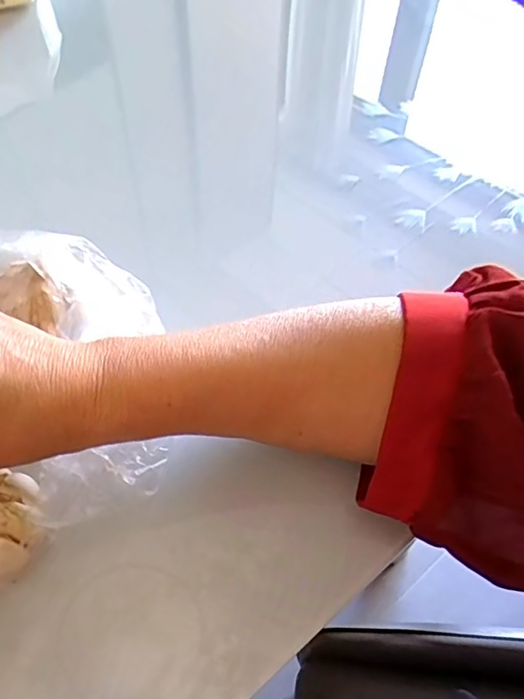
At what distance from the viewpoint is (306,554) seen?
25.7 centimetres

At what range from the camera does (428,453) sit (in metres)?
0.25

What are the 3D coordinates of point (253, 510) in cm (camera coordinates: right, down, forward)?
(-0.6, 8.6, 26.8)

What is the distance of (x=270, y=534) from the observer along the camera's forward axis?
0.26 metres

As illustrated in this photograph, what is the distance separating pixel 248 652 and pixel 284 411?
0.11 metres

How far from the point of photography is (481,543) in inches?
10.01

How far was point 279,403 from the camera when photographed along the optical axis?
24.5cm

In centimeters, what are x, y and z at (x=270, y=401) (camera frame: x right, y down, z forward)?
(0.2, 2.8, 24.4)

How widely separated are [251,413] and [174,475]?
0.06 meters

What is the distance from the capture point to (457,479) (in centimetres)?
24.8

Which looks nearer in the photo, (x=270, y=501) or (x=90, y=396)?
(x=90, y=396)

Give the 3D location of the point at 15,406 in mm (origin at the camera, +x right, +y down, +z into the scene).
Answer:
(-102, 26, 213)

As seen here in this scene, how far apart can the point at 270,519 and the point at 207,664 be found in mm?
78

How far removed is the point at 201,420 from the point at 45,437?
2.70 inches

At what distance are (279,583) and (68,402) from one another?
13.1cm

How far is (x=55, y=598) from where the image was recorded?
232 mm

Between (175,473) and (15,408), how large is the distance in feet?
0.30

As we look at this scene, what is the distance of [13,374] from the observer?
0.21m

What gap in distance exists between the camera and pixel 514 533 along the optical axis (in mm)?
255
